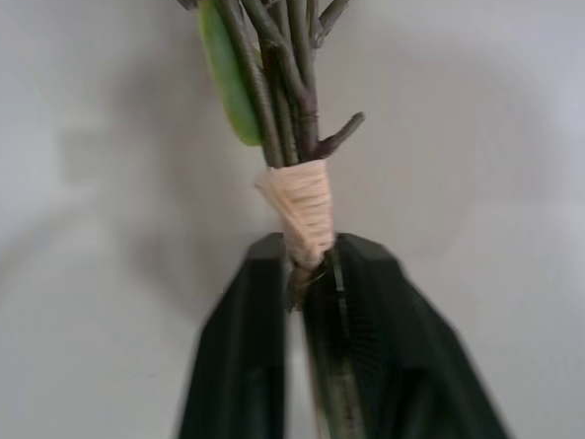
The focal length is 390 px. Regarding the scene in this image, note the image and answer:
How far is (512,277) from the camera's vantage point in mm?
108

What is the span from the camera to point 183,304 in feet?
0.37

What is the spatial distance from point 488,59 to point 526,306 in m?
0.07

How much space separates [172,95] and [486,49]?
0.08 meters

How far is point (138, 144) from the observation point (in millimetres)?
107

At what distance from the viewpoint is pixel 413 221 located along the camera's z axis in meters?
0.10

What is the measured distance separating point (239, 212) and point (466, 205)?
6.2cm

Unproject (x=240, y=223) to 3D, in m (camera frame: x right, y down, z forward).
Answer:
(-0.014, 0.001, 0.107)

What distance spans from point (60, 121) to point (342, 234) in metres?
0.09

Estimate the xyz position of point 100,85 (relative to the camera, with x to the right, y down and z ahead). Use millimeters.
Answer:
(-53, -37, 105)

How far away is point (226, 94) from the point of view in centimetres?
8.5

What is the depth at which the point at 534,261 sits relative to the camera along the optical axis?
10.8 cm

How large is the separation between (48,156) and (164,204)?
3.7 centimetres

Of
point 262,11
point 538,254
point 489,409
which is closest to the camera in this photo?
point 489,409

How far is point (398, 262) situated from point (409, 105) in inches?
1.84

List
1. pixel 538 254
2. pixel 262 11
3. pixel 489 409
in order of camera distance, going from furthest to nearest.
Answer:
pixel 538 254
pixel 262 11
pixel 489 409

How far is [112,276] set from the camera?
4.45 inches

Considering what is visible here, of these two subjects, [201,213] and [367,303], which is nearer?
[367,303]

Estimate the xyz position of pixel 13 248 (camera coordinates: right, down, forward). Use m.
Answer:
(-0.084, 0.009, 0.115)

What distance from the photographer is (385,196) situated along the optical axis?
103 millimetres

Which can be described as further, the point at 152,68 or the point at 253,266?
the point at 152,68

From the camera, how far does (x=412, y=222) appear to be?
0.345ft

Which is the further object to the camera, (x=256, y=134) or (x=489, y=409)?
(x=256, y=134)
